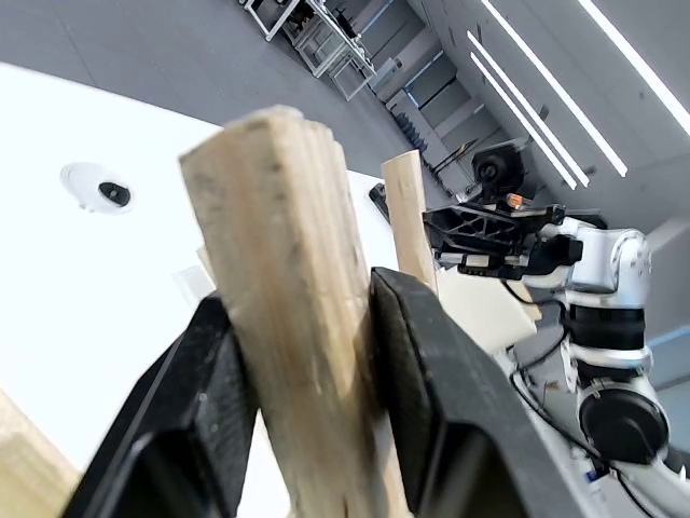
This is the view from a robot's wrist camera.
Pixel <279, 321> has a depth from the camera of 0.061 meters.
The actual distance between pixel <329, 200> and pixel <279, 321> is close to 0.025 meters.
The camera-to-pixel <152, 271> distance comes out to 0.268 meters.
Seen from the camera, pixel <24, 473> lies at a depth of 0.127 meters.
